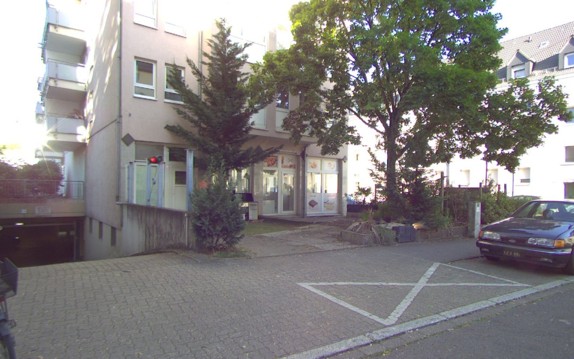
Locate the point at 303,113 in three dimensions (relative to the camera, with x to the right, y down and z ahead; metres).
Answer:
(0.51, -1.91, 10.87)

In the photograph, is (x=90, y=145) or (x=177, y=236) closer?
(x=177, y=236)

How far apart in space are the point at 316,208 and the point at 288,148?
366 cm

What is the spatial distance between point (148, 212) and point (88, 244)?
436 inches

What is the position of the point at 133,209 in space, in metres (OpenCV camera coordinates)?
(-5.10, 0.97, 11.94)

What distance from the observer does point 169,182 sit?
1459 centimetres

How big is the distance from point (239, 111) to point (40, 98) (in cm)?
1504

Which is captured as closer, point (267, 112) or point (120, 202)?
point (120, 202)

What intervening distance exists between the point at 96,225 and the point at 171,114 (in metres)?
7.25

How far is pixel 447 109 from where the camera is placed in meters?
10.2

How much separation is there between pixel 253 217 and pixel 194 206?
8.69 metres

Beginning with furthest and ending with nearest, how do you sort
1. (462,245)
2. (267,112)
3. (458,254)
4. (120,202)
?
(267,112) > (120,202) > (462,245) > (458,254)

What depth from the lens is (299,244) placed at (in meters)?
8.88

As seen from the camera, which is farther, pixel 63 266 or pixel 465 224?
pixel 63 266

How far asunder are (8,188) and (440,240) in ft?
67.9

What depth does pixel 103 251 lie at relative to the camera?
1585 centimetres

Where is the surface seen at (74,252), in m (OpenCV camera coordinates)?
(-13.01, 4.30, 21.86)

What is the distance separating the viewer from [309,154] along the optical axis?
1895 centimetres

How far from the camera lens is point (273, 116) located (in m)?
16.3

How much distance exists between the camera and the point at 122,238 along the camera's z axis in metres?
13.1

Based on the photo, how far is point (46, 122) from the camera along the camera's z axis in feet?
60.8

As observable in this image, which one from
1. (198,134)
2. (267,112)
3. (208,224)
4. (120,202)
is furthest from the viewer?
(267,112)

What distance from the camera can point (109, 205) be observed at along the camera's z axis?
1501 cm
